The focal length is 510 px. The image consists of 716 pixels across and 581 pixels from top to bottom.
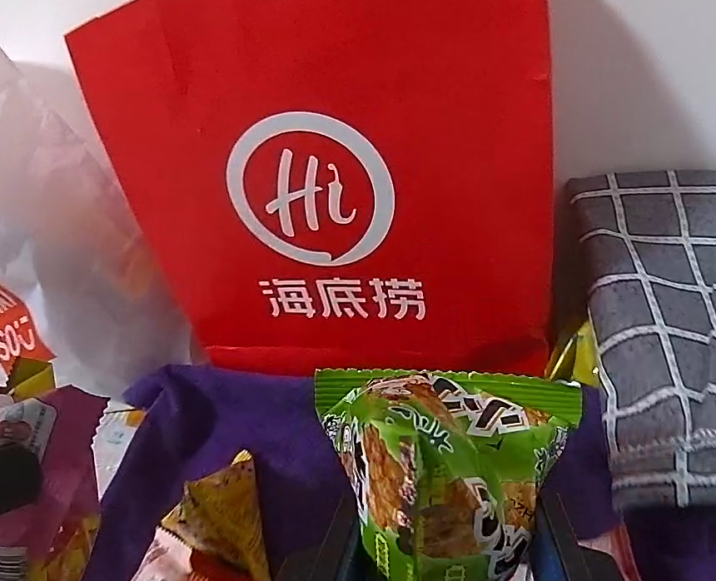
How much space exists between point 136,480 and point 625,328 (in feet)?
0.992

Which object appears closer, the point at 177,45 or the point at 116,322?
the point at 177,45

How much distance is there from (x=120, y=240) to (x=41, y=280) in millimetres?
63

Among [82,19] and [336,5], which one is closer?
[336,5]

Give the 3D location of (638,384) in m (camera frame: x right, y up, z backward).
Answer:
(0.135, -0.043, -0.219)

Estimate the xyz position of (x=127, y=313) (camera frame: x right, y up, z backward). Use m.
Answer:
(-0.161, -0.010, -0.331)

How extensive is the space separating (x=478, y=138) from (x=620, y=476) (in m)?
0.163

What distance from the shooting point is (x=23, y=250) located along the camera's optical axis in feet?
0.897

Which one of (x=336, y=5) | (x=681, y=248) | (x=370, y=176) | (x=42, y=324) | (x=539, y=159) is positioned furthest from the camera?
(x=42, y=324)

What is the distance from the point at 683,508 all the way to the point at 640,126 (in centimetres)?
24.3

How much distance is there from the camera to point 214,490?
237mm

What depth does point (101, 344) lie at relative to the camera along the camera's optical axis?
12.94 inches

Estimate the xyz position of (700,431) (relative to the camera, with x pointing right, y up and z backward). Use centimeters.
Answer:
(15.1, -5.9, -18.4)

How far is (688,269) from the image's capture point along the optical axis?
10.40 inches

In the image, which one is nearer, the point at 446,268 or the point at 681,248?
the point at 446,268

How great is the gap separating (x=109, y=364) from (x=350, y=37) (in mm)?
273

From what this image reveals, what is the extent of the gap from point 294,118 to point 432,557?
0.188 m

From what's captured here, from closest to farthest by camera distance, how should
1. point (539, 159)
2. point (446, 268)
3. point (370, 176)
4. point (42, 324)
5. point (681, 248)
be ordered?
point (539, 159) → point (370, 176) → point (446, 268) → point (681, 248) → point (42, 324)

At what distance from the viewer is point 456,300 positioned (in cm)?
26.0

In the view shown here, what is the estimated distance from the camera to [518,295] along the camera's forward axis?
250 mm

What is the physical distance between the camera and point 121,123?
0.237 metres

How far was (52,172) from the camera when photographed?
0.941 feet

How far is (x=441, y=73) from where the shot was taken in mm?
191
